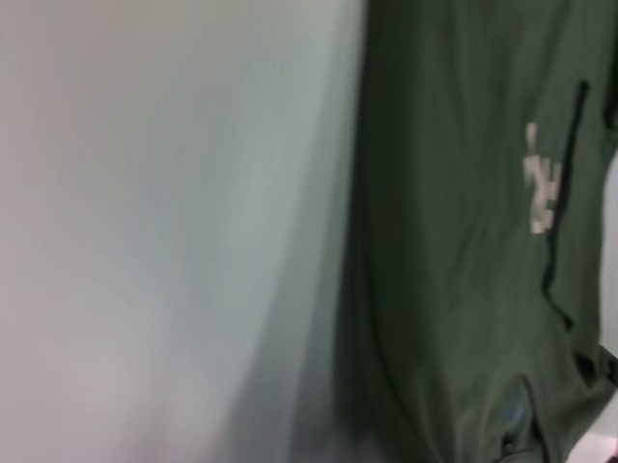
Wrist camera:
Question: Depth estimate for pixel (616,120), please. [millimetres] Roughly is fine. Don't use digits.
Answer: five hundred thirty-six millimetres

